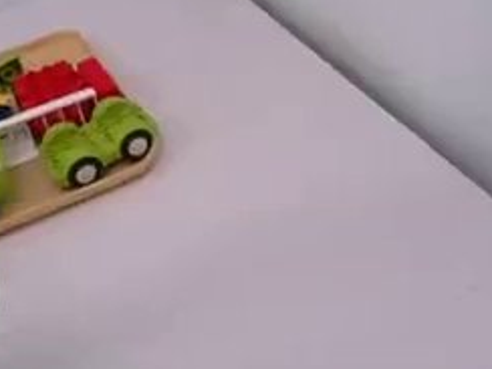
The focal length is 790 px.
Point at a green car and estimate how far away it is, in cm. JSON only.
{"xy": [119, 134], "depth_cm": 64.5}
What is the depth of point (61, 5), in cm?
92.5
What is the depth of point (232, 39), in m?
0.781
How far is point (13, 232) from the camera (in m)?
0.630
